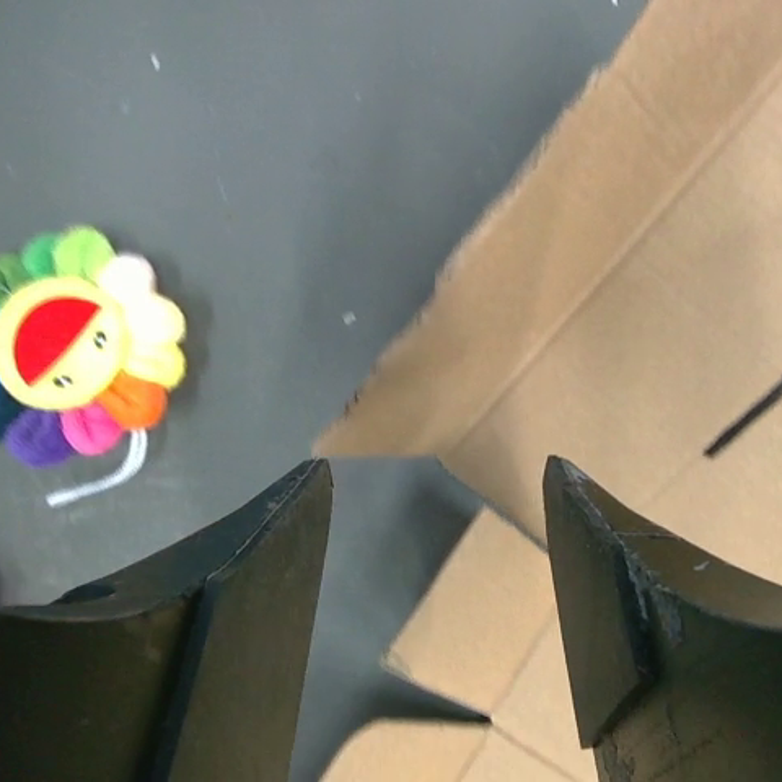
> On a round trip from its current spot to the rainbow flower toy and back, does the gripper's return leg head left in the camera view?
No.
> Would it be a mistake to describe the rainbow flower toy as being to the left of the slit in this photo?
No.
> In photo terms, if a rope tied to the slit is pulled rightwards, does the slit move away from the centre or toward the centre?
Away from the centre.
